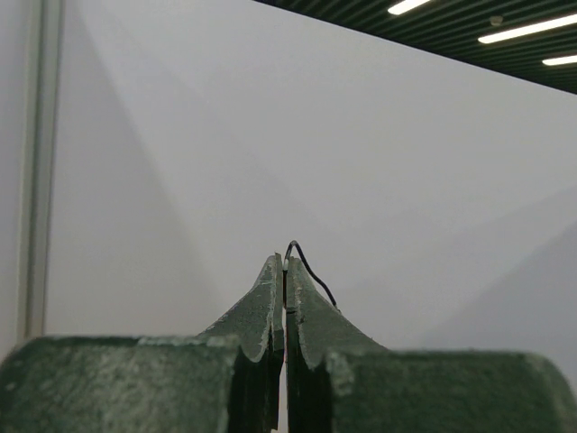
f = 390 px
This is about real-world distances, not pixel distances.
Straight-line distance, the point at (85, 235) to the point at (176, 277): 149 millimeters.
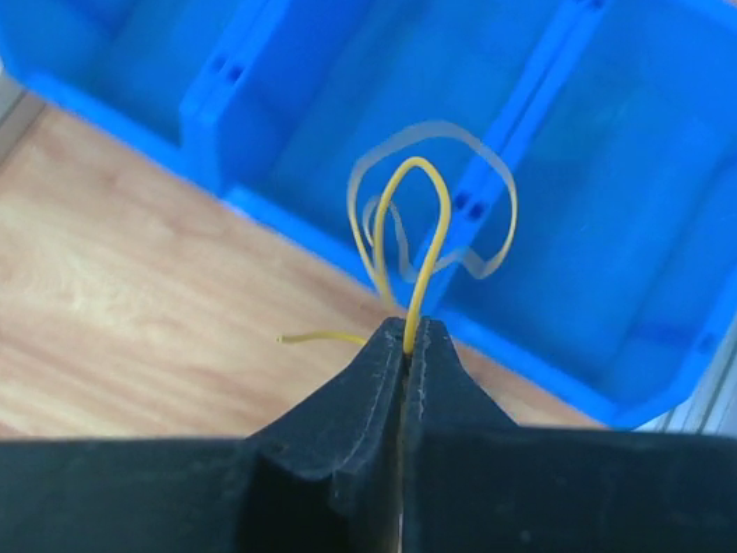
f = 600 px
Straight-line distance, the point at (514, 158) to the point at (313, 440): 265 millimeters.
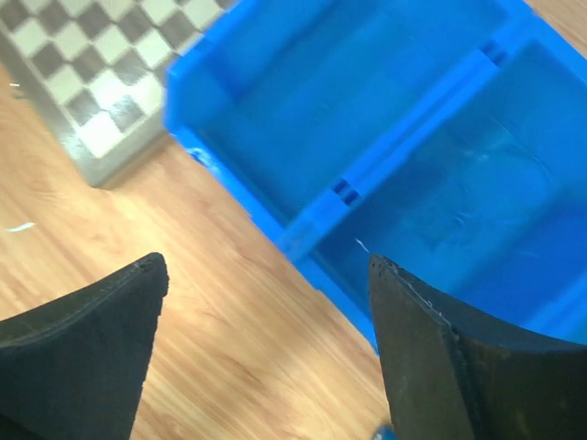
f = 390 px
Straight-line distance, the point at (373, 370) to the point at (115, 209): 299 millimeters.
